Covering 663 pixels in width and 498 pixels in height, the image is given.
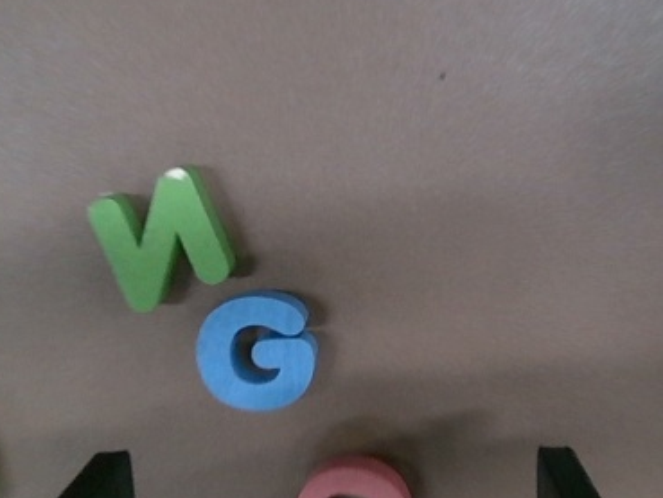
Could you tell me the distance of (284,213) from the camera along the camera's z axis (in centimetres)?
18.5

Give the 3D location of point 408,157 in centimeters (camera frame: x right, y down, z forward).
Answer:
(2.0, -2.4, 17.8)

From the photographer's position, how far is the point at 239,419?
197 mm

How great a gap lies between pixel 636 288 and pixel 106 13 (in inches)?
6.10

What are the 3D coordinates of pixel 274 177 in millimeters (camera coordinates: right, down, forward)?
(-15, -19, 183)

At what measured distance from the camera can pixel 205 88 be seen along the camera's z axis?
18.2 centimetres

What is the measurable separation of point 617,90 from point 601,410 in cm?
8.4

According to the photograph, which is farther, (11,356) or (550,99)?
(11,356)

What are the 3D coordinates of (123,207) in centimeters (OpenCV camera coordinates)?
(-5.3, -1.1, 18.3)

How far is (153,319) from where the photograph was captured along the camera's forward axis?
0.639ft

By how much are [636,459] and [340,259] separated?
0.314ft

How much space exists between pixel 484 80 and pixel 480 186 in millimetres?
27

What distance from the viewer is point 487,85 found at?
0.564 feet

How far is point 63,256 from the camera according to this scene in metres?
0.195

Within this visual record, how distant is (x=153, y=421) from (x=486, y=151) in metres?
0.117

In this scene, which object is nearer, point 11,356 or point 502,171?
point 502,171

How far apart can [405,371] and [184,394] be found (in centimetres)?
6.1

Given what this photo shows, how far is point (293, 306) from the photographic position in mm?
181

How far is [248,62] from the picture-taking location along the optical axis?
17.9 centimetres

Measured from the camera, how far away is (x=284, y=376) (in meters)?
0.184
